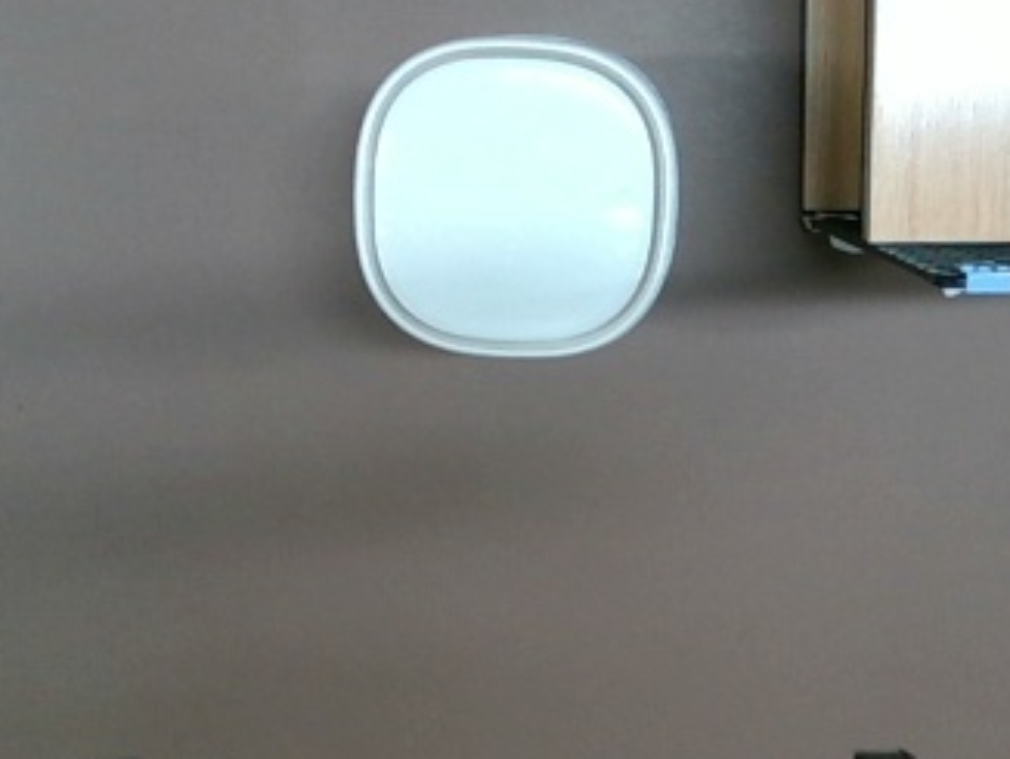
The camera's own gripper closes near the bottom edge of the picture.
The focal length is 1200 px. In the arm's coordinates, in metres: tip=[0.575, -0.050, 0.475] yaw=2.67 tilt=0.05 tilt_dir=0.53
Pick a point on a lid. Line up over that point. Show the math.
Lid: at (515, 175)
Where the gripper would land: (588, 320)
Error right in the picture ~ -0.028 m
Error up in the picture ~ 0.061 m
Picture right, in the arm's axes = (cos(yaw), sin(yaw)) = (cos(2.67), sin(2.67)) = (-0.891, 0.454)
Picture up, in the arm's axes = (-sin(yaw), cos(yaw)) = (-0.454, -0.891)
Move = error right * picture right + error up * picture up = -0.028 * (-0.891, 0.454) + 0.061 * (-0.454, -0.891) = (-0.003, -0.067) m
Target = tip + move = (0.575, -0.050) + (-0.003, -0.067) = (0.572, -0.117) m
Distance to move = sqrt((-0.003)**2 + (-0.067)**2) = 0.067 m
Lined up to begin with (within 0.02 m)? 0.067 >= 0.02, so no
